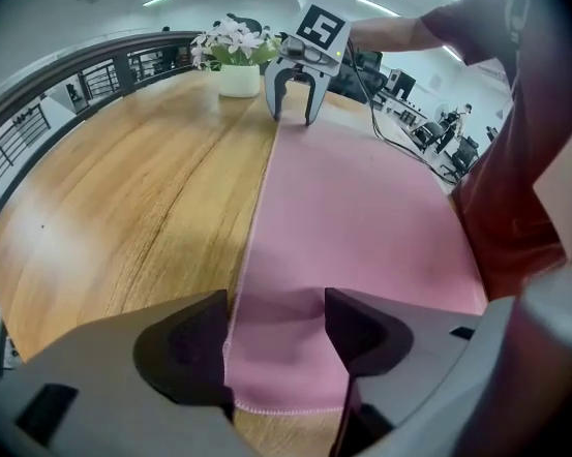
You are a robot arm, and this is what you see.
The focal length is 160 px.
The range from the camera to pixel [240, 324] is 95 millimetres.
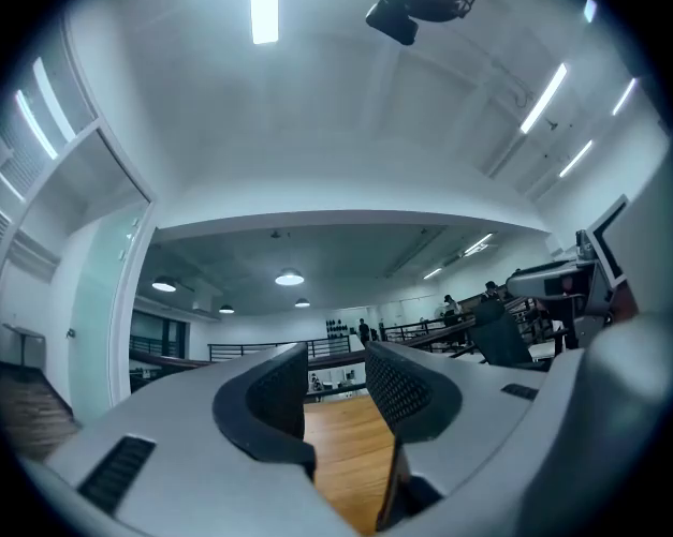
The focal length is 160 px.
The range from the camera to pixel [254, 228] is 1496 millimetres.
